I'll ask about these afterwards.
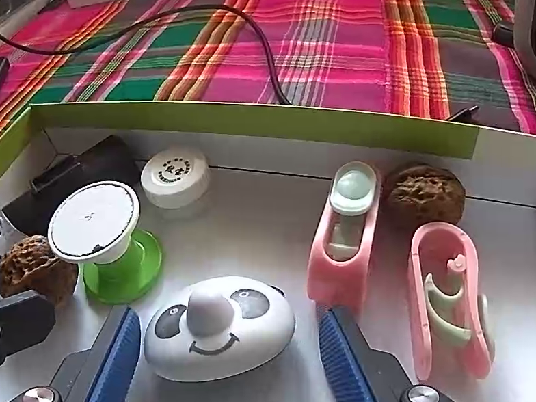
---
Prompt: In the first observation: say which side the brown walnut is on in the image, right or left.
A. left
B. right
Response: A. left

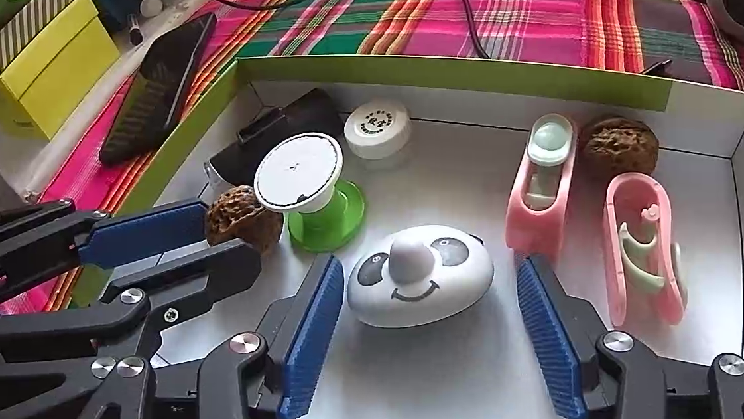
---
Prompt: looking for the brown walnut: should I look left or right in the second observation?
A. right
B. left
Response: B. left

